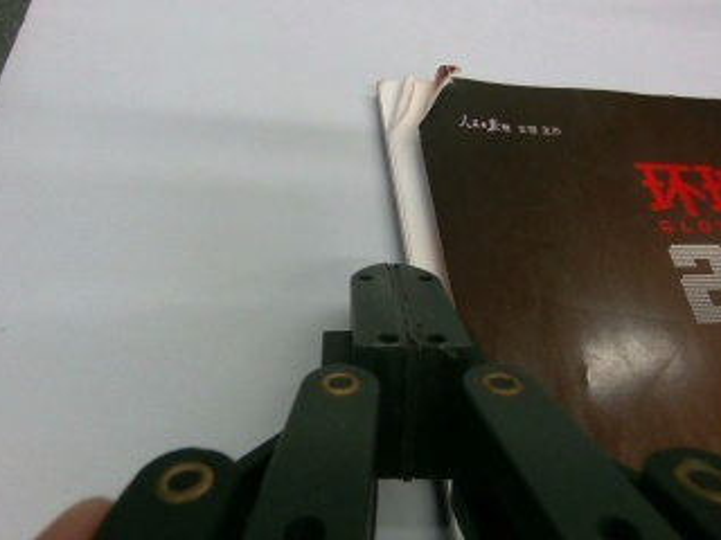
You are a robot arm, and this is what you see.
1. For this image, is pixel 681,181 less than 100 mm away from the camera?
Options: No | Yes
No
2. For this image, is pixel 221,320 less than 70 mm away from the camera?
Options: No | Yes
No
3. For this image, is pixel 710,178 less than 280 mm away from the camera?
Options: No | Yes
Yes
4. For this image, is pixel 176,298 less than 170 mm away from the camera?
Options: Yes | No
Yes
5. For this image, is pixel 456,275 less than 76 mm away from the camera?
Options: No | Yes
No
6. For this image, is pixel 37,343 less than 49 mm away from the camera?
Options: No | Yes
No
